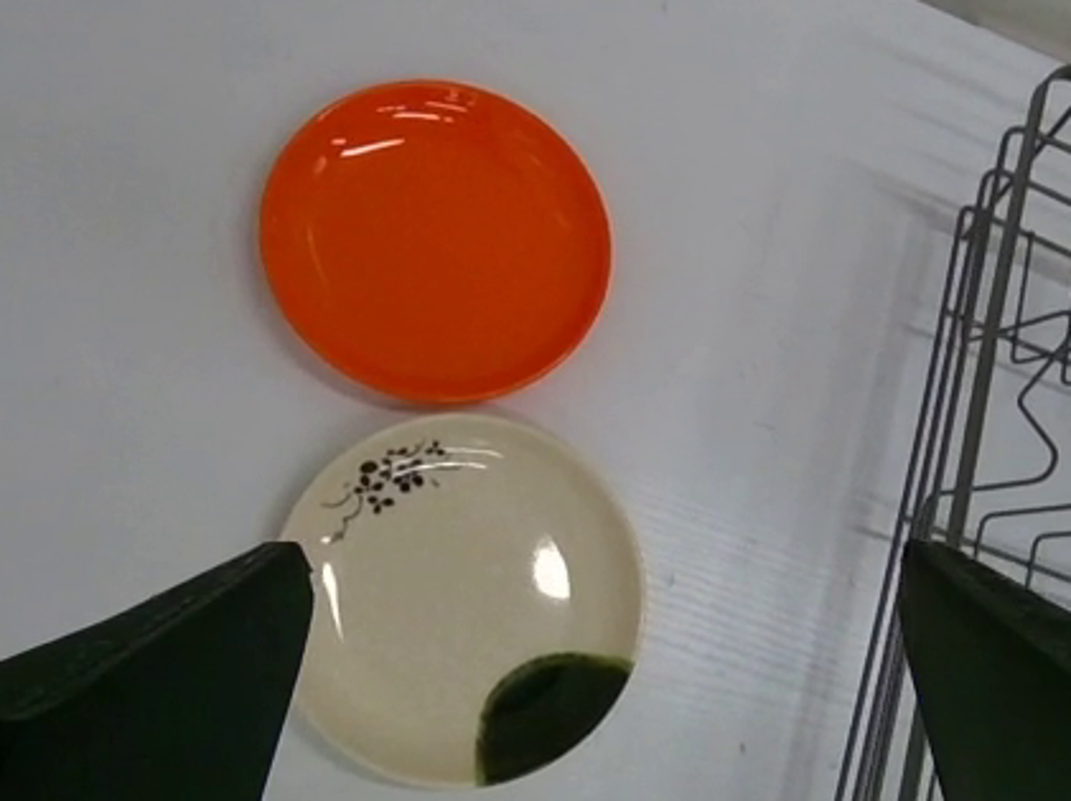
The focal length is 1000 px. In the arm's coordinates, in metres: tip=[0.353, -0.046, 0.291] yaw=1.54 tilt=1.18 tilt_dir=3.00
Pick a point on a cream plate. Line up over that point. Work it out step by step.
Cream plate: pixel (471, 553)
Going straight down, the gripper lands at: (435, 674)
Error right in the image ≈ 0.012 m
Error up in the image ≈ 0.050 m
Image right, in the arm's axes = (cos(yaw), sin(yaw)) = (cos(1.54), sin(1.54)) = (0.031, 1.000)
Image up, in the arm's axes = (-sin(yaw), cos(yaw)) = (-1.000, 0.031)
Move = error right · image right + error up · image up = 0.012 · (0.031, 1.000) + 0.050 · (-1.000, 0.031) = (-0.050, 0.014) m
Goal = tip + move = (0.353, -0.046) + (-0.050, 0.014) = (0.303, -0.032) m
Distance to move = √((-0.050)² + 0.014²) = 0.052 m
Lined up to begin with (within 0.02 m)? 0.052 ≥ 0.02, so no
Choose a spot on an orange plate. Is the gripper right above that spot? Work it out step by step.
Orange plate: pixel (433, 222)
Going straight down, the gripper lands at: (435, 674)
Error right in the image ≈ -0.012 m
Error up in the image ≈ 0.198 m
Image right, in the arm's axes = (cos(yaw), sin(yaw)) = (cos(1.54), sin(1.54)) = (0.031, 1.000)
Image up, in the arm's axes = (-sin(yaw), cos(yaw)) = (-1.000, 0.031)
Move = error right · image right + error up · image up = -0.012 · (0.031, 1.000) + 0.198 · (-1.000, 0.031) = (-0.198, -0.006) m
Goal = tip + move = (0.353, -0.046) + (-0.198, -0.006) = (0.155, -0.052) m
Distance to move = √((-0.198)² + (-0.006)²) = 0.198 m
Lined up (within 0.02 m)? 0.198 ≥ 0.02, so no
